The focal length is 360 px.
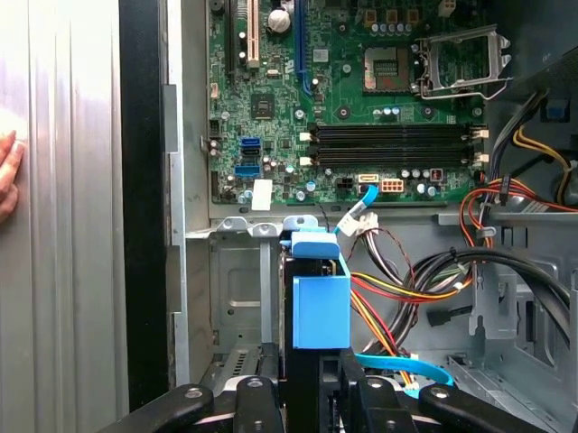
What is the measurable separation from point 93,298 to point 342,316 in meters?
0.304

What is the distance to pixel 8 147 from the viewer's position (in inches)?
12.60

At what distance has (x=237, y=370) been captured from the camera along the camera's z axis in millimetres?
283

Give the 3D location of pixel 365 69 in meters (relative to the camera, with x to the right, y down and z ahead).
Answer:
(0.067, -0.135, 0.314)

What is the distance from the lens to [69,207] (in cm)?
34.1

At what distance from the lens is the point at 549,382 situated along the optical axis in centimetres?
24.1

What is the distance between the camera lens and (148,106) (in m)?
0.160

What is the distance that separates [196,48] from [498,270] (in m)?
0.297

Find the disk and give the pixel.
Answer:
(321,311)

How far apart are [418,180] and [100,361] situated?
34.5cm

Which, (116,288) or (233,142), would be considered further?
(116,288)

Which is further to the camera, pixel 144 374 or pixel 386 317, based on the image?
pixel 386 317

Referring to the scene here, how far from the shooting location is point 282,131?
317 mm

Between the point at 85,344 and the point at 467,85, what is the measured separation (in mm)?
422

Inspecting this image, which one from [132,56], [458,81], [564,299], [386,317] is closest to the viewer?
[132,56]

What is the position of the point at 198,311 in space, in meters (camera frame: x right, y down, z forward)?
(-0.072, 0.072, 0.282)

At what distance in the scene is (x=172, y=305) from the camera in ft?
0.552

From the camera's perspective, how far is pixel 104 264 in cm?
34.2
